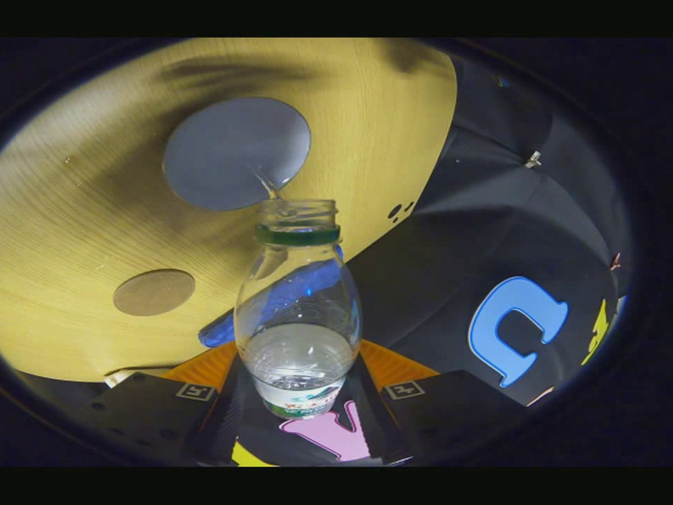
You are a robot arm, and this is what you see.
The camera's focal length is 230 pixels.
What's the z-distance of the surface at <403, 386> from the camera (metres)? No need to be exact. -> Maybe 0.07 m.
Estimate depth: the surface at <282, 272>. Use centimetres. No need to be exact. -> Roughly 9 cm from the viewpoint.
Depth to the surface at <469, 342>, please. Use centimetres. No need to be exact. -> I'd estimate 40 cm.
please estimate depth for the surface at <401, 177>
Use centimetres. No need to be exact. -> It's about 40 cm away.
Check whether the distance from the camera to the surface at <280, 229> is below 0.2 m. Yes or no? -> yes
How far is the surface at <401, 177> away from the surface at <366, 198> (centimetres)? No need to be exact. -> About 11 cm, straight-line.
